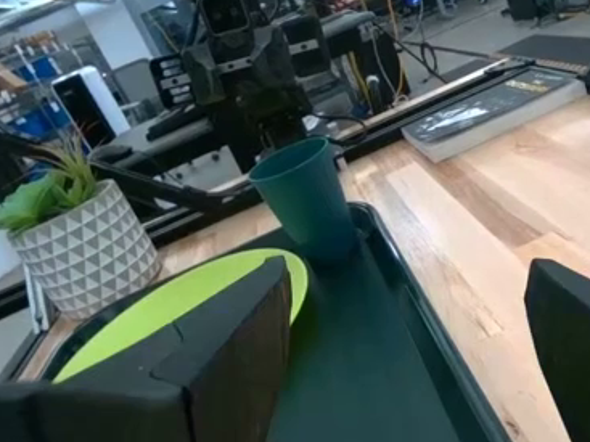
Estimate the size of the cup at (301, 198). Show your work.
Actual size ≈ 12.1 cm
Edge pixels: (285, 147), (323, 263)
Apparent size = √((323 - 285)² + (263 - 147)²) = 122 px
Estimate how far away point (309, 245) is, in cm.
49.1
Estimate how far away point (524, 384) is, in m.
0.293
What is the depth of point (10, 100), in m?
4.103
